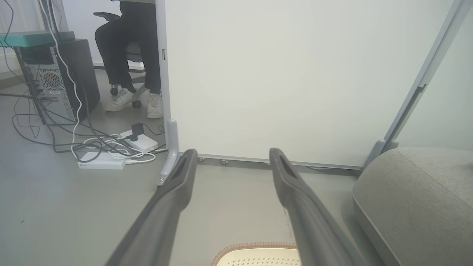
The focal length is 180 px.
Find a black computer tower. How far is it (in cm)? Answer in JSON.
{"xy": [50, 83], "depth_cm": 93.3}
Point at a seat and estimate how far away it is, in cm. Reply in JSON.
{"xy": [133, 50], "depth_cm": 122.4}
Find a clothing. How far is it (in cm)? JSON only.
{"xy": [122, 31], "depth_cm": 112.6}
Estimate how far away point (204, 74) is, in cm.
65.3
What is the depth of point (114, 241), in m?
0.527
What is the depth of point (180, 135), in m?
0.779
